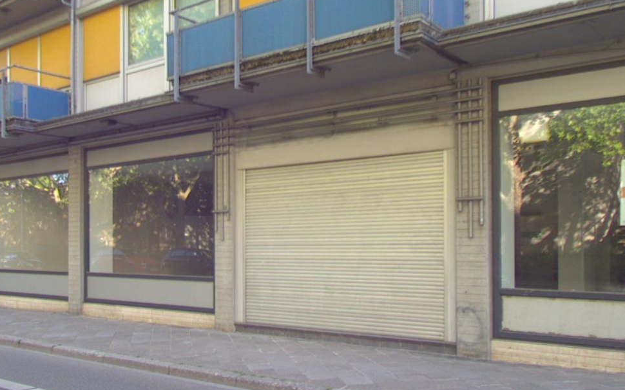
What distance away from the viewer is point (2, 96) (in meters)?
11.7

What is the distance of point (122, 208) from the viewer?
18.5 metres

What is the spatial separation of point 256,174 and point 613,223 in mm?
8534

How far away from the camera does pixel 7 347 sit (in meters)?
9.71

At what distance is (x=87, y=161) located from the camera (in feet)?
41.1

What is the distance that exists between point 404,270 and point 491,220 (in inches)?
51.2

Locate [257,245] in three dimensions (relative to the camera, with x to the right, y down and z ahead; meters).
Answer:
(-0.89, 0.78, 10.24)

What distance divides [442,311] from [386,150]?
7.22 feet

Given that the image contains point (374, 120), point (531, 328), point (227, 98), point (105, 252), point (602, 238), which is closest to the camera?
point (531, 328)

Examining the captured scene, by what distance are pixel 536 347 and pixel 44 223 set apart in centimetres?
1270

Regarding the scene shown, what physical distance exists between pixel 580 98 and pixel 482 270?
7.13 ft

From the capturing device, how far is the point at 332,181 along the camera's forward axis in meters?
9.53

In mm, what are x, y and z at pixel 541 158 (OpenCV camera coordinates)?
(4226, -642, 13095)

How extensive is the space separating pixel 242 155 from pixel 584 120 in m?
4.76

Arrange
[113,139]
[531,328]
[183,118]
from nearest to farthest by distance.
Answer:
[531,328]
[183,118]
[113,139]

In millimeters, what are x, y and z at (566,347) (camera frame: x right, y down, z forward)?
(2829, 1694, 7800)

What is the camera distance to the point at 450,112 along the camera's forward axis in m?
8.72

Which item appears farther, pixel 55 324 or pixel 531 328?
pixel 55 324

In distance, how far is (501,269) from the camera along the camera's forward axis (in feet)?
27.0

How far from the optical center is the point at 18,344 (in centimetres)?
954

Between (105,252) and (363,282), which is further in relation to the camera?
(105,252)

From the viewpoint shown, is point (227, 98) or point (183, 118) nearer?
point (227, 98)

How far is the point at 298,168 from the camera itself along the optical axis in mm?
9862
